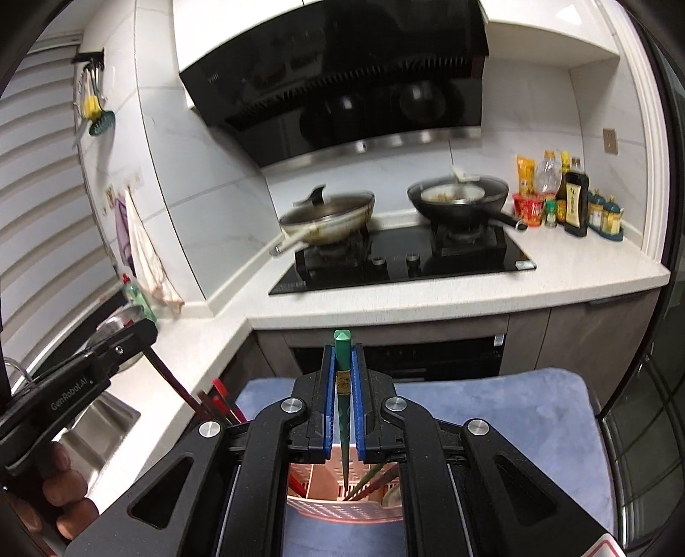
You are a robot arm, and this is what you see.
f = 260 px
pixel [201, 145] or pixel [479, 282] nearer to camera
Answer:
pixel [479, 282]
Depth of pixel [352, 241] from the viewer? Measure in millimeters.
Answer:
880 millimetres
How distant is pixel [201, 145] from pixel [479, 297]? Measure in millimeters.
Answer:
936 millimetres
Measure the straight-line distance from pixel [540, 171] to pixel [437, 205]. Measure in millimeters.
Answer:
598 millimetres
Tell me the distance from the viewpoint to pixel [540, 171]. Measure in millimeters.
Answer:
769 millimetres
